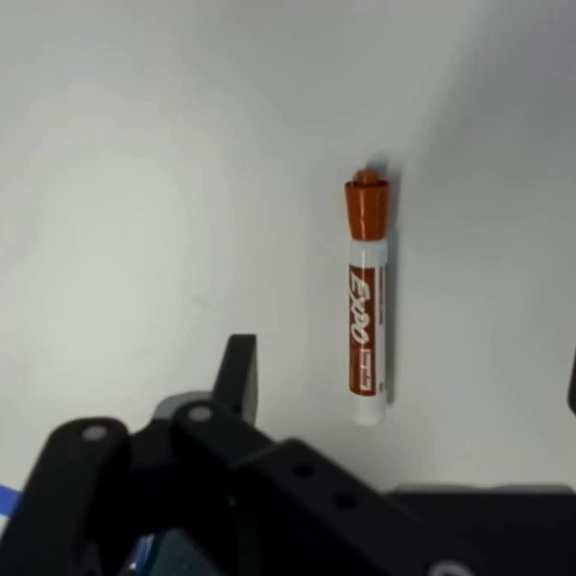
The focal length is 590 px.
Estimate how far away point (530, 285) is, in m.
0.265
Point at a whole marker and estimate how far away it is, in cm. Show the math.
Position in the image: (365, 320)
Edges: (347, 296), (386, 296)
Span in the image = 386 - 347 = 39 px
Physical span ≈ 1.8 cm
Depth = focal length * physical span / span in the image = 590 * 1.8 / 39 = 27.2 cm
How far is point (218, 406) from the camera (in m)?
0.118
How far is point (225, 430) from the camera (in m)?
0.110
